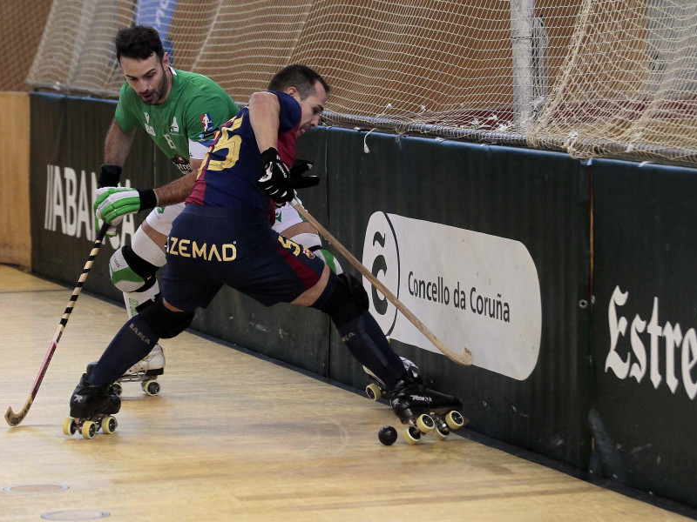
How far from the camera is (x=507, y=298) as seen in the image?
1119 cm

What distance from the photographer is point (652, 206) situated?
954 cm

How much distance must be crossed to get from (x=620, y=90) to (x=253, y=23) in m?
7.68

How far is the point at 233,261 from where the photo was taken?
34.4ft

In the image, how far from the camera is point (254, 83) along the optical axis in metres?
17.9

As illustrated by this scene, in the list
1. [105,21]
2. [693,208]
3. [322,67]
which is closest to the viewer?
[693,208]

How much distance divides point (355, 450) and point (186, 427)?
1.17 m

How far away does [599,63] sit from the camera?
11501 mm

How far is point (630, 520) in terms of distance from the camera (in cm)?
889

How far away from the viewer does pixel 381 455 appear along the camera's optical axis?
10.7m

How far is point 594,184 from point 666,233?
795 millimetres

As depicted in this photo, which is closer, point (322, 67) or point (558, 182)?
point (558, 182)

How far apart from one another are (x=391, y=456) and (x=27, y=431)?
1.92 m

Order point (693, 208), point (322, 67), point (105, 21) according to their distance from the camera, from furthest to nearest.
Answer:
point (105, 21) → point (322, 67) → point (693, 208)

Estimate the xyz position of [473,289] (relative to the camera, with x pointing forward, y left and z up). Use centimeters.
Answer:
(1163, -61, -14)

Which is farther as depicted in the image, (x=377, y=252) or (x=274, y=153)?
(x=377, y=252)

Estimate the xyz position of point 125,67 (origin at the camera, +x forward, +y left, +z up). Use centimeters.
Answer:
(1220, 114, 99)

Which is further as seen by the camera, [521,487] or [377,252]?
[377,252]

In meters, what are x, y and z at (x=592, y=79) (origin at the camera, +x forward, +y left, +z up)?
(11.54, -1.18, 0.88)

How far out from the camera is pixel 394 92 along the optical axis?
1507cm

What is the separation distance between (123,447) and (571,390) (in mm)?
2109

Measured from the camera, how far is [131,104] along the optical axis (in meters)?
12.9

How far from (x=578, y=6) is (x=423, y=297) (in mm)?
1712
